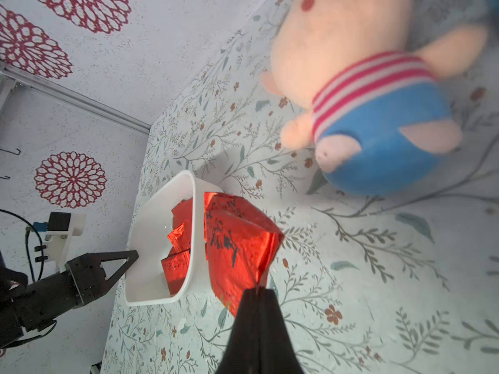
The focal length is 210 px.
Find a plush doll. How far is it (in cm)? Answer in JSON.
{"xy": [380, 126], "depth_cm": 12.3}
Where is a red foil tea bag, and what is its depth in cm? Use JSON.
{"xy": [176, 262], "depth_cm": 32.5}
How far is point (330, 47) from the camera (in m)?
0.142
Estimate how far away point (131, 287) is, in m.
0.373
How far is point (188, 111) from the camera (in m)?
0.539
